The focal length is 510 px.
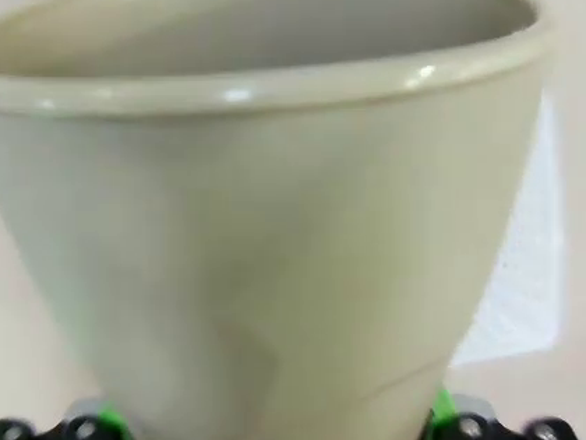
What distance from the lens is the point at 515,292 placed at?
0.862 ft

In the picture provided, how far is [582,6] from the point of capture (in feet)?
1.021

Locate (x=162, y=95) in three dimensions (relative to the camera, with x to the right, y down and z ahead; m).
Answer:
(-0.012, -0.011, 0.044)

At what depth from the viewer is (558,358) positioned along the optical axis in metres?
0.324

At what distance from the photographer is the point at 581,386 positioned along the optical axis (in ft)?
1.070

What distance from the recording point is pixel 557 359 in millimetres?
324

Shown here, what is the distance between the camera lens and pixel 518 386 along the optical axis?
325 millimetres

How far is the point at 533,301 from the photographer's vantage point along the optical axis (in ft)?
0.840

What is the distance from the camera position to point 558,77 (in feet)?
1.026

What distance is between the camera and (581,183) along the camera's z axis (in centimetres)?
31.7
